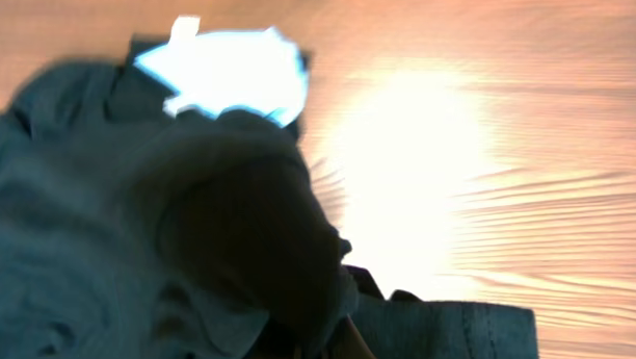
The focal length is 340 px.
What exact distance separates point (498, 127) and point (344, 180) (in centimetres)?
18.2

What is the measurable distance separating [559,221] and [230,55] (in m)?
0.410

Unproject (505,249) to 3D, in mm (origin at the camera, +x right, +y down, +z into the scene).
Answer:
(211, 78, 380)

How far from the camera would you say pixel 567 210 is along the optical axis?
0.379 m

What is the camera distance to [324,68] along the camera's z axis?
38.0 cm

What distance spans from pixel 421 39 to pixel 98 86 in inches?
14.16

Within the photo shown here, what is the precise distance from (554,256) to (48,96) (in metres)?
0.578

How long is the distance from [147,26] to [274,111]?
0.186 meters

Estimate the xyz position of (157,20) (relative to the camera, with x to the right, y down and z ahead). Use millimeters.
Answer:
(-185, -183, 382)

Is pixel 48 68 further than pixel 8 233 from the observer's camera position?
Yes

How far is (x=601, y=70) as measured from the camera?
14.83 inches

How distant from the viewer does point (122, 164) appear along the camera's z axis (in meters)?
0.312

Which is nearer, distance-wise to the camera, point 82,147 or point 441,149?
point 82,147

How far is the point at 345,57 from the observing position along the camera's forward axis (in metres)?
0.380

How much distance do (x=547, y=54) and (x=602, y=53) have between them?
60 millimetres

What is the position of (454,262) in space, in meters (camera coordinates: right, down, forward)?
(0.154, 0.094, 0.381)

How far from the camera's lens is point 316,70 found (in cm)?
38.0

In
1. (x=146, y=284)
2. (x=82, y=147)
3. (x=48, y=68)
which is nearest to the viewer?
(x=146, y=284)

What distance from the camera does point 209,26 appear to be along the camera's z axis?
38.1cm

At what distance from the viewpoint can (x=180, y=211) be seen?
0.277 metres

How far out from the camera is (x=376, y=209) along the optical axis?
0.381 metres

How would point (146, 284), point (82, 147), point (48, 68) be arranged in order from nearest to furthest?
point (146, 284) < point (82, 147) < point (48, 68)
